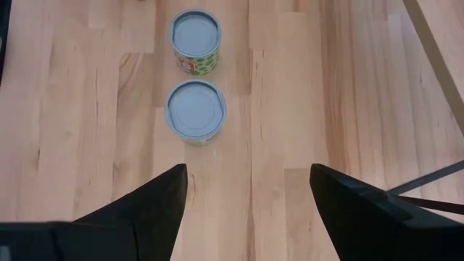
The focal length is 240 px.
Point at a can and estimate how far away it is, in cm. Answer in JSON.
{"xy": [196, 35], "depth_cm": 29.0}
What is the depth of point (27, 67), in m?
0.314
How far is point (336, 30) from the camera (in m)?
0.371
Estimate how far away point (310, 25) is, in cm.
36.7
